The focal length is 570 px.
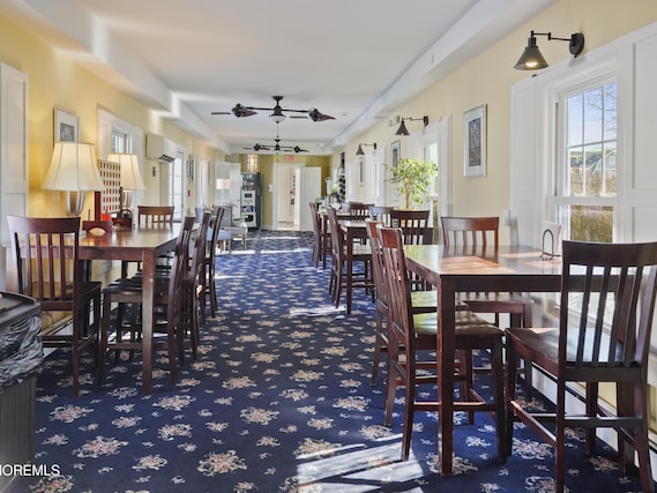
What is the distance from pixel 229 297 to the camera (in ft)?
19.7

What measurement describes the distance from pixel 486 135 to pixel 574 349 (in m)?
2.96

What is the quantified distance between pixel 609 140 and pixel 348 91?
511 cm

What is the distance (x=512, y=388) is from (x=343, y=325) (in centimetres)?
243

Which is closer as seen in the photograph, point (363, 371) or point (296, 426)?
point (296, 426)

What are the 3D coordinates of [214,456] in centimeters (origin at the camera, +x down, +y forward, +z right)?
(89, 237, -48)

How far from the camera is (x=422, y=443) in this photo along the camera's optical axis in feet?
8.36

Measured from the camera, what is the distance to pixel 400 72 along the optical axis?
662 centimetres

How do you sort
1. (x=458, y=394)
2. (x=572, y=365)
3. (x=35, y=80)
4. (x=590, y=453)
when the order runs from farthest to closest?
(x=35, y=80) > (x=458, y=394) > (x=590, y=453) > (x=572, y=365)

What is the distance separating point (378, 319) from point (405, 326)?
84cm

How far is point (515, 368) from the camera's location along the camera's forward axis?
2.51m

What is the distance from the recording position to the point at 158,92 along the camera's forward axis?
6.93 metres

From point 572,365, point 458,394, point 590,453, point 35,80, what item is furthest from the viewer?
point 35,80

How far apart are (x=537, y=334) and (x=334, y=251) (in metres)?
3.79

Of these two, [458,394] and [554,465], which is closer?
[554,465]

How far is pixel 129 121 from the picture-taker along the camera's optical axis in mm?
6691

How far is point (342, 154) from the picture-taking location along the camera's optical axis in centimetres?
1408

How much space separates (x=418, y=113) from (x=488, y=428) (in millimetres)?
5001

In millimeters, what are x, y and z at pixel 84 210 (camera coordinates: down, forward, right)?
(-329, 5143, -2241)

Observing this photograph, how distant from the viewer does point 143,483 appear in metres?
2.13

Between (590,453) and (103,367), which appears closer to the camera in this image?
(590,453)

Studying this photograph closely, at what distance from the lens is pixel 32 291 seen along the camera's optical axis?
10.6 feet

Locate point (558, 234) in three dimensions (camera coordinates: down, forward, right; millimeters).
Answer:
(-61, 3040, 1221)
